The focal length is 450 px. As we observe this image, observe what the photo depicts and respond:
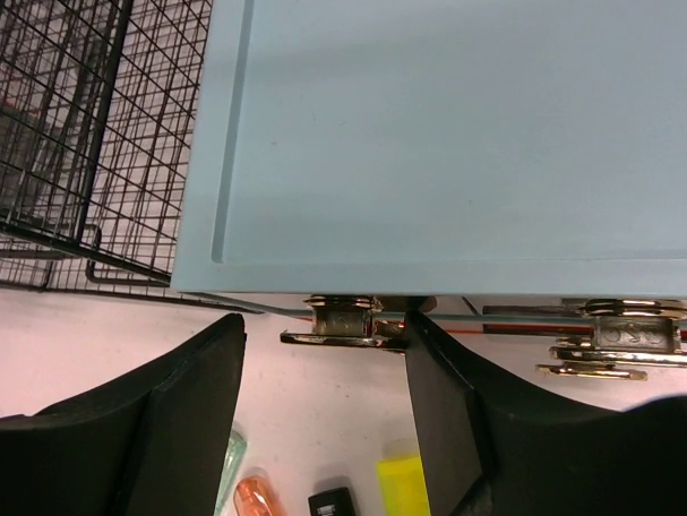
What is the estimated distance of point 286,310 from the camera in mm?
159

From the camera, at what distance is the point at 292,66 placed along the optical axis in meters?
0.134

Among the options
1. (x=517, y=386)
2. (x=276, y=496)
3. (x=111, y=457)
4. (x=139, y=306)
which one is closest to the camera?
(x=111, y=457)

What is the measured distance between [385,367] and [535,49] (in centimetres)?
18.2

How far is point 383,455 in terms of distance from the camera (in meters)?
0.239

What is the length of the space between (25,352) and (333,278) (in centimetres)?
36.3

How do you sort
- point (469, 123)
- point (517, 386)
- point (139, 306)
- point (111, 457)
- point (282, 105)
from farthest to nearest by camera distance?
point (139, 306) > point (282, 105) > point (469, 123) > point (517, 386) > point (111, 457)

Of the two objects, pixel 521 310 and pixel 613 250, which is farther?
pixel 521 310

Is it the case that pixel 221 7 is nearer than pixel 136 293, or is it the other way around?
pixel 221 7

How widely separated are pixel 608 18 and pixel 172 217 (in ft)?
0.967

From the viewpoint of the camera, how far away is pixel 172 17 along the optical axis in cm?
38.3

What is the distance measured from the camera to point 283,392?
268mm

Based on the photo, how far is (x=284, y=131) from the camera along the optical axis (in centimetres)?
12.9

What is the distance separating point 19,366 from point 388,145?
15.15 inches

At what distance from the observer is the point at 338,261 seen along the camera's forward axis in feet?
0.370

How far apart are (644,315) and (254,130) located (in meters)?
0.114

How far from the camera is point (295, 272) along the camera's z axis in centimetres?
11.6

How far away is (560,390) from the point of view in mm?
216

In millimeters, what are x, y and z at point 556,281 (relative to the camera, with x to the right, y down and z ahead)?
(45, 5, 94)

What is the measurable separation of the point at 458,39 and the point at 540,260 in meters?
0.062

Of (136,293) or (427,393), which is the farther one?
(136,293)

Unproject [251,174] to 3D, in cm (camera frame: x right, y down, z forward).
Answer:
(-2.7, -2.4, 12.9)

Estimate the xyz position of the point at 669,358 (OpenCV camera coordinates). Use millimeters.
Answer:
(78, 24, 106)
